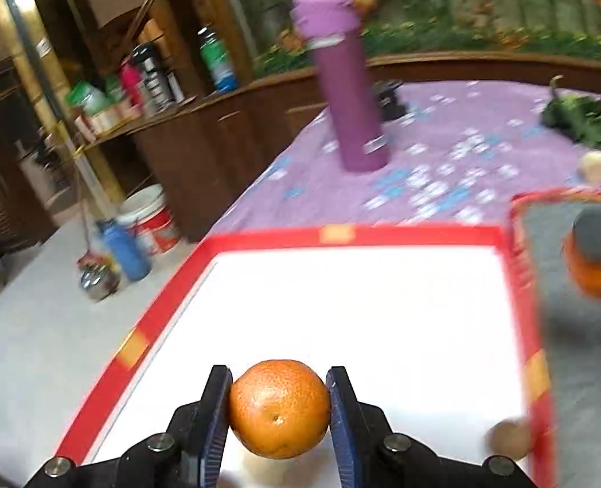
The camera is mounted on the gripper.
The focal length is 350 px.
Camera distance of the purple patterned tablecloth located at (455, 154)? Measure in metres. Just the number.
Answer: 0.415
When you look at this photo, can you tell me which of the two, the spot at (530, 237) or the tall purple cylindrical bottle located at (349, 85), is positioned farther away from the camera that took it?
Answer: tall purple cylindrical bottle located at (349, 85)
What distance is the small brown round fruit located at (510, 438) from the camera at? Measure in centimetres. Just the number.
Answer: 12.3
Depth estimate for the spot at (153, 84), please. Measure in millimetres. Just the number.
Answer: 1615
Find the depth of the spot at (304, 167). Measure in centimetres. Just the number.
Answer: 47.3
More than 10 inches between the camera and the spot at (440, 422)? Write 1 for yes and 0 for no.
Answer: 0
